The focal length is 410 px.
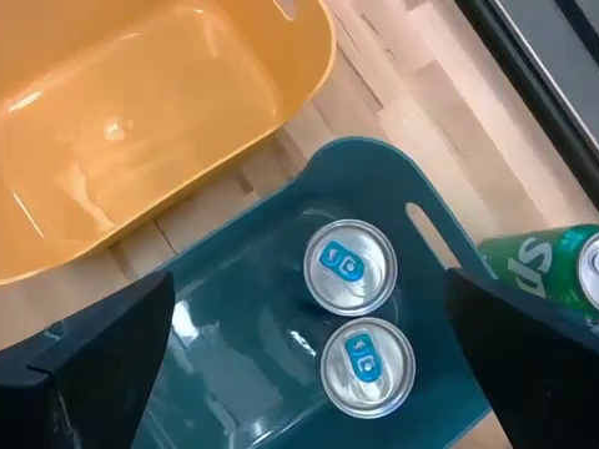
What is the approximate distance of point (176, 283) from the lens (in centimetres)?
32.3

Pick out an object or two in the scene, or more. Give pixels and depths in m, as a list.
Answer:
- teal bin [257, 250]: 0.343 m
- green can [583, 270]: 0.258 m

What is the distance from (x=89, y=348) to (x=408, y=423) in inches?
9.78

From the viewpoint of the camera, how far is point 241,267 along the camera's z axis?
1.116 feet

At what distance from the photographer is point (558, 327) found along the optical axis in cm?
7.4

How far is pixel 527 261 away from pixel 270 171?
212 mm

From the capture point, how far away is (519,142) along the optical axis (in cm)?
39.7

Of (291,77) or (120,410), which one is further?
(291,77)

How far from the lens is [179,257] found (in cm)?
26.6

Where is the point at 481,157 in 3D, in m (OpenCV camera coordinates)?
(0.171, -0.063, 0.390)

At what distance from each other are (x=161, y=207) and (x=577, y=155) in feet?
1.25

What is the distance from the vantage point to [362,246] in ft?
0.73

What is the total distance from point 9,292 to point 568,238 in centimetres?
41.4

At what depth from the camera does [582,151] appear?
392mm

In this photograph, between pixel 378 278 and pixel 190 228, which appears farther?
pixel 190 228

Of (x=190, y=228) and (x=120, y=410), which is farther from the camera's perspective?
(x=190, y=228)

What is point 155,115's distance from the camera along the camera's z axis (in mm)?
345

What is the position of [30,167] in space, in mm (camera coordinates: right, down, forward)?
(-223, -47, 324)
